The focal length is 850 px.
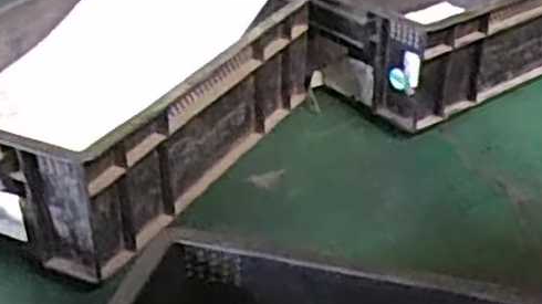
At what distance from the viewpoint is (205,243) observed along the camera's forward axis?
0.494m

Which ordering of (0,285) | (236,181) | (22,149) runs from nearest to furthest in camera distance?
(22,149)
(0,285)
(236,181)

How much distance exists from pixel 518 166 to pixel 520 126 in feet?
0.282

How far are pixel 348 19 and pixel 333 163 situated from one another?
148 millimetres

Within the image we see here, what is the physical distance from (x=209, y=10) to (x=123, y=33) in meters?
0.105

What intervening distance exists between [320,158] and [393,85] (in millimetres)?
115

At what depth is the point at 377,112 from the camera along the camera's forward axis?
2.772ft

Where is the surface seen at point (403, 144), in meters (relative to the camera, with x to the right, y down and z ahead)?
(0.127, -0.007, 0.814)

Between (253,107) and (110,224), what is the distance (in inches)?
8.06

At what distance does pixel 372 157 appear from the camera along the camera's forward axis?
79.1 centimetres

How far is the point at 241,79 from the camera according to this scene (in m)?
0.731

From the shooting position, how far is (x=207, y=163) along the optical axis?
73.1 cm

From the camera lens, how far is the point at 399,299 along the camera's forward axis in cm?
47.5

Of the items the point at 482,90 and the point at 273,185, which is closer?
the point at 273,185

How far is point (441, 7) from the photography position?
1131 millimetres

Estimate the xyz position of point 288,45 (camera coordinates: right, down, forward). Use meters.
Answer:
(0.016, -0.098, 0.785)

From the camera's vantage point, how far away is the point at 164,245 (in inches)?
19.30

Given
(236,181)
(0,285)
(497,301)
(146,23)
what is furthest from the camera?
(146,23)

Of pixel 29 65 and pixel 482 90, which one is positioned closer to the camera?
pixel 29 65

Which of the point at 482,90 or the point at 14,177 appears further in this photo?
the point at 482,90

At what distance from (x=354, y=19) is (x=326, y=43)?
5.1 centimetres

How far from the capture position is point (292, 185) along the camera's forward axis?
2.459ft

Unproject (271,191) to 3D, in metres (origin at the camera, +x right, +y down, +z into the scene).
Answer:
(0.001, 0.034, 0.735)
